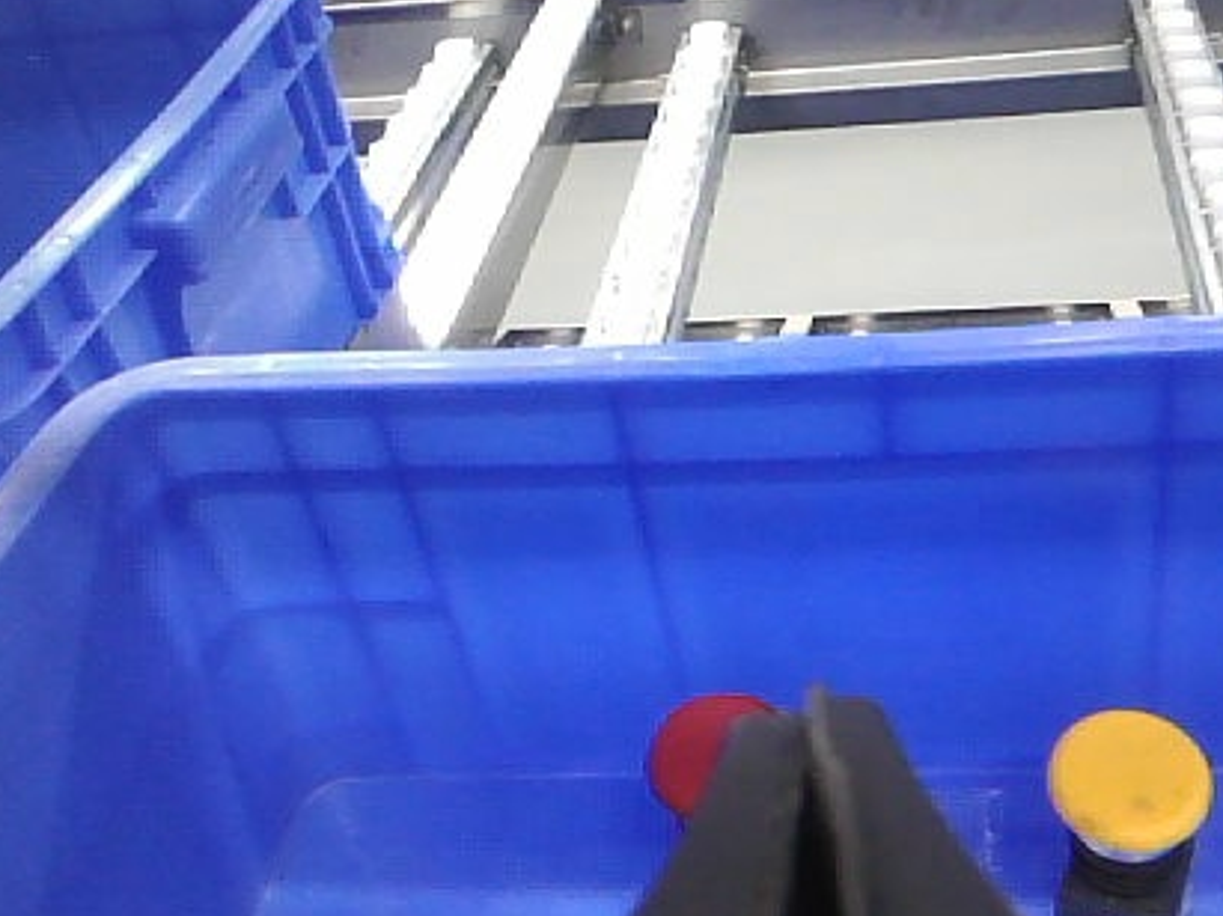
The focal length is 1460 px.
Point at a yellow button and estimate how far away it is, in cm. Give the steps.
Pixel: (1129, 780)
Endpoints: (1048, 782), (1212, 782)
Size in pixels = 1212 - 1048 = 164 px
Physical size: about 3.9 cm
Depth = focal length * physical size / size in pixels = 1460 * 3.9 / 164 = 34.7 cm
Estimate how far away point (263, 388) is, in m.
0.387
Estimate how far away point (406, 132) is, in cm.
92.0
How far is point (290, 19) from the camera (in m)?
0.634
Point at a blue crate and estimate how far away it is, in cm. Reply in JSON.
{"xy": [171, 171], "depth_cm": 53.0}
